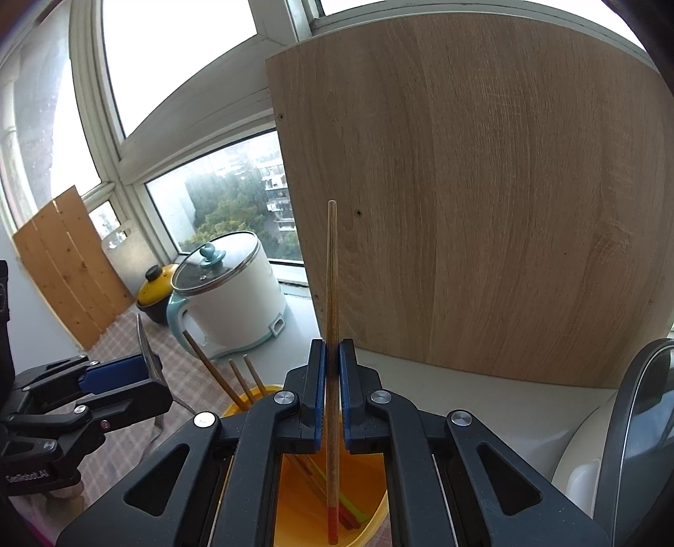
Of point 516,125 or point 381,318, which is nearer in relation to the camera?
point 516,125

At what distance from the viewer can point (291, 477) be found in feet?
0.779

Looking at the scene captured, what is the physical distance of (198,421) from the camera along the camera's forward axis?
0.209 feet

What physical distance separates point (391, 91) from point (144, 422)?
0.594 m

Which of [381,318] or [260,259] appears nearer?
[381,318]

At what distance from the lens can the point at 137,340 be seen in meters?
0.521

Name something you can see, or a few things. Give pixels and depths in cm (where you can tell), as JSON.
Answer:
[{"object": "green stick", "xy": [352, 507]}, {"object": "single wooden chopstick", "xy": [332, 337], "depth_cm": 11.9}]

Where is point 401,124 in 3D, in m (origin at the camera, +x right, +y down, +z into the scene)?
(0.063, -0.141, 0.198)

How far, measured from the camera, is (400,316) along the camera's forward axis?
1.021 ft

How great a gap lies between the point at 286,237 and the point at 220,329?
23.6 cm

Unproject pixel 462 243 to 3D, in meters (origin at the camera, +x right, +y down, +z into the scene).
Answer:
(0.126, -0.035, 0.228)

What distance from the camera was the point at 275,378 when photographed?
0.367 metres

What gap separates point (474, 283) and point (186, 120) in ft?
1.664

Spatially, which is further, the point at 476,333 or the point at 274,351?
the point at 274,351

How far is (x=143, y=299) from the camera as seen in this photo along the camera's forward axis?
0.491m

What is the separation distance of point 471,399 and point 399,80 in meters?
0.363

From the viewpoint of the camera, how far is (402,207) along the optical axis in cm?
24.1

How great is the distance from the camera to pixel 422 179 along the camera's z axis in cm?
21.7
